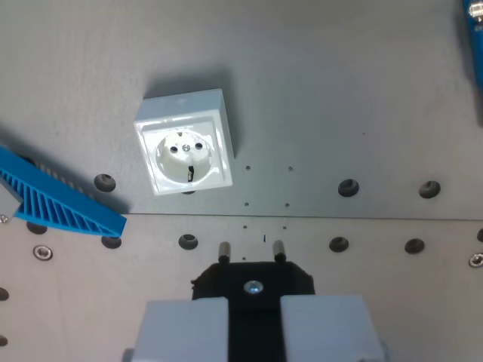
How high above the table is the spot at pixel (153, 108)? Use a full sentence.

Measured up from the table, the spot at pixel (153, 108) is at 2.5 cm.

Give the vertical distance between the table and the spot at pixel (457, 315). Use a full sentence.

Measured up from the table, the spot at pixel (457, 315) is at 0.0 cm.

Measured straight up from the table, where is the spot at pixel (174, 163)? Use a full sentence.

Relative to the table, the height of the spot at pixel (174, 163) is 3.8 cm.

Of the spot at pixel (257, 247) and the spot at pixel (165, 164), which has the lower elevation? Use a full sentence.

The one that's lower is the spot at pixel (257, 247).

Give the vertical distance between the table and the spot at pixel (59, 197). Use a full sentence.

Relative to the table, the height of the spot at pixel (59, 197) is 2.8 cm.

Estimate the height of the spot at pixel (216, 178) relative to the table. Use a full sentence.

Relative to the table, the height of the spot at pixel (216, 178) is 5.2 cm.

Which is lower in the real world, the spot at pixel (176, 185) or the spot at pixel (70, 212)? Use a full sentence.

Of the spot at pixel (176, 185) and the spot at pixel (70, 212), the spot at pixel (70, 212) is lower.

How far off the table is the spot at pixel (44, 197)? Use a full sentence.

Measured up from the table, the spot at pixel (44, 197) is at 2.6 cm.

